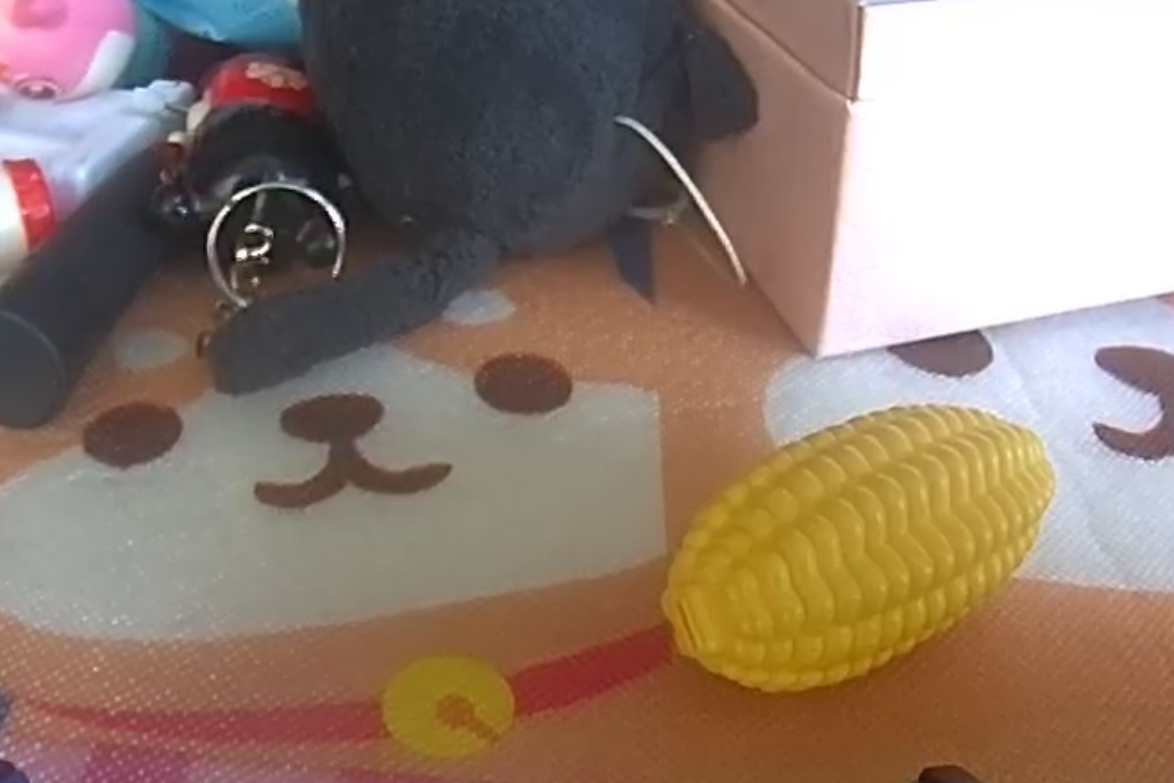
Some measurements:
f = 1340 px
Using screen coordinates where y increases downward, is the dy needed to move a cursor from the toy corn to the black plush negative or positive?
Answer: negative
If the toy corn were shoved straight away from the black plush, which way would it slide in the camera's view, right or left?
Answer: right
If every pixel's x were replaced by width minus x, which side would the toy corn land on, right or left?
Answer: left
